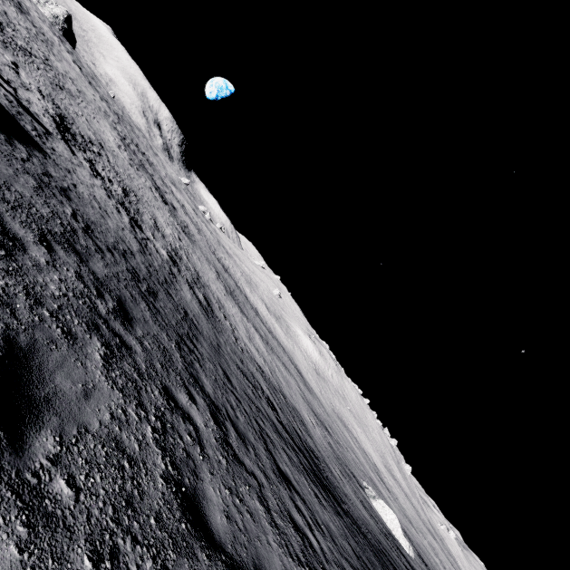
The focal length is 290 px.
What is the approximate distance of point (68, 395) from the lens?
3.14 metres

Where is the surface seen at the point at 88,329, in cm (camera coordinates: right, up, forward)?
(-307, -69, 453)

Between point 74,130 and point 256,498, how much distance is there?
24.6 meters

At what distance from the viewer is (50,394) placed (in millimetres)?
2924

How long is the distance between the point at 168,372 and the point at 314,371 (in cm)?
6666

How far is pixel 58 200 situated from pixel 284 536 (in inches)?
392

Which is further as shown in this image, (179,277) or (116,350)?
(179,277)

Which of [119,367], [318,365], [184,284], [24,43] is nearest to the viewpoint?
[119,367]

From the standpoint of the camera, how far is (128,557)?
242cm

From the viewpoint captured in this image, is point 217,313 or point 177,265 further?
point 217,313

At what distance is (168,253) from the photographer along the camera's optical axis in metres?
20.6

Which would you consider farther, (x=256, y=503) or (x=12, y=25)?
(x=12, y=25)

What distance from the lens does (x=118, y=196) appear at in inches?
732

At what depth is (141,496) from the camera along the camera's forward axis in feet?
9.98

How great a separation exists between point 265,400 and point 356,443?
163 ft

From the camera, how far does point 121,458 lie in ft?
10.4

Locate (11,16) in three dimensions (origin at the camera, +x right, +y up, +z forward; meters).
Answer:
(-25.26, 24.75, 26.69)

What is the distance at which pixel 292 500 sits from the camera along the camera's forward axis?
746 centimetres

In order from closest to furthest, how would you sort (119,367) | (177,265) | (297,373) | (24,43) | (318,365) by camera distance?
(119,367), (177,265), (24,43), (297,373), (318,365)

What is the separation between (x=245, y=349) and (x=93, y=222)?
14.7 meters

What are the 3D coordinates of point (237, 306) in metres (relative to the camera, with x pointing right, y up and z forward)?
(-5.80, -2.63, 35.47)

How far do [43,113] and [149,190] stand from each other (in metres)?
17.0

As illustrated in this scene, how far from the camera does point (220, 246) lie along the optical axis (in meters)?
76.8
